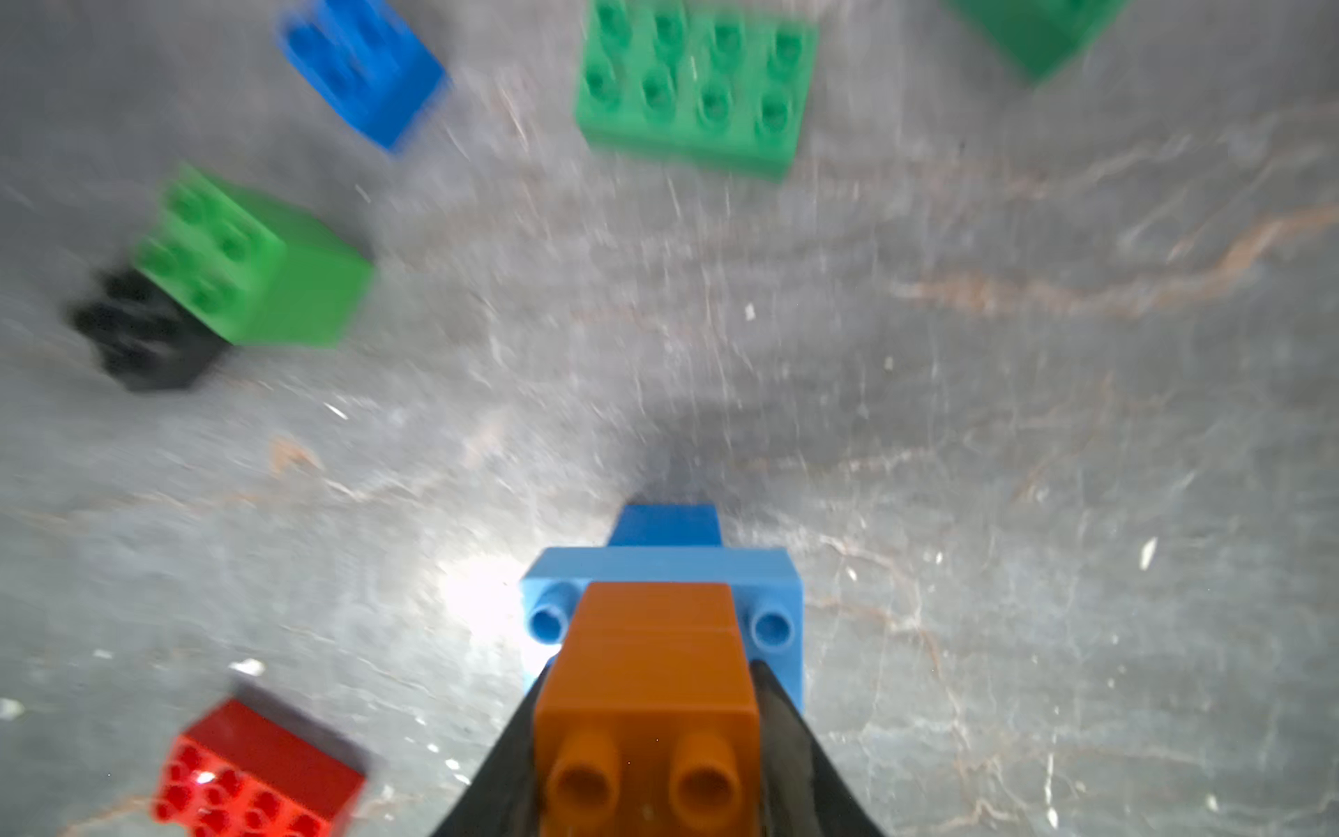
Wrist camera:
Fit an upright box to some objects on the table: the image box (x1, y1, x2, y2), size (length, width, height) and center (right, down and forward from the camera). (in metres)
1. green toy brick: [135, 168, 372, 345], [0.036, 0.035, 0.041], [-0.121, -0.044, 0.142] m

